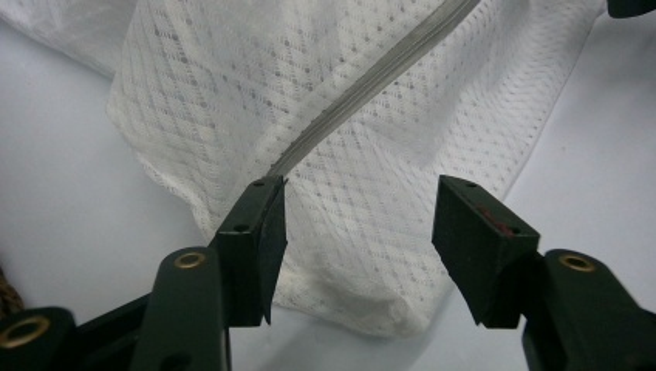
Judging by eye, the surface at (491,152) is 0.17 meters from the camera.
The camera's distance to the surface at (529,59) comes out to 0.20 meters.
The distance between the lens and the surface at (489,147) is 0.17 meters.
The camera's distance to the surface at (404,280) comes out to 0.14 meters.
The range from the camera to the surface at (41,249) is 0.14 meters.
The surface at (22,186) lies at roughly 0.15 meters from the camera.
The direct distance between the surface at (76,85) and the surface at (41,249) works out to 0.09 meters.
In this image, the depth of the surface at (76,85) is roughly 0.18 meters.
